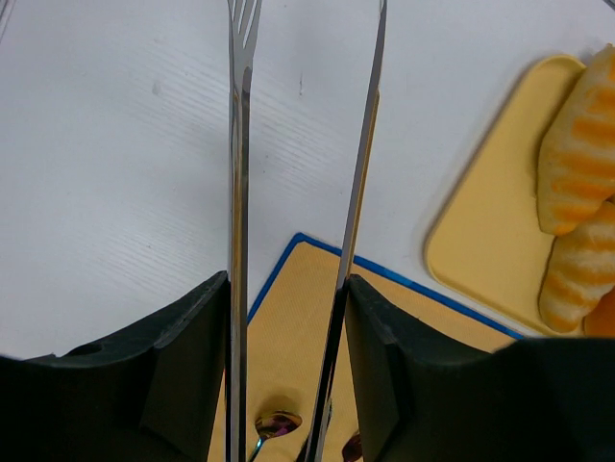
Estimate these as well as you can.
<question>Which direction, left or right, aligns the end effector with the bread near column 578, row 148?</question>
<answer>Right.</answer>
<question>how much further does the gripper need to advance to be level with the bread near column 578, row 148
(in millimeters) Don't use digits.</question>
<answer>One hundred sixty-three millimetres.</answer>
